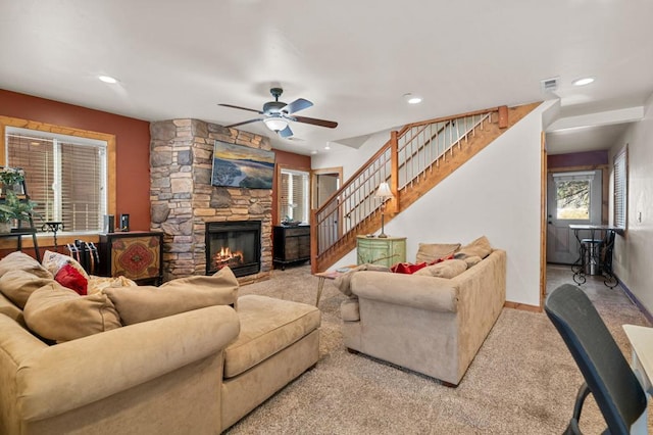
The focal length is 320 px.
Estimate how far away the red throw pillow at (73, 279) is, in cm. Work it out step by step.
Opposite edges: (57, 271), (87, 294)
Real size ≈ 22.6 cm
Apparent size = sqrt((87 - 57)^2 + (294 - 271)^2) = 38 px
Depth = focal length * real size / apparent size = 320 * 22.6 / 38 = 190.3 cm
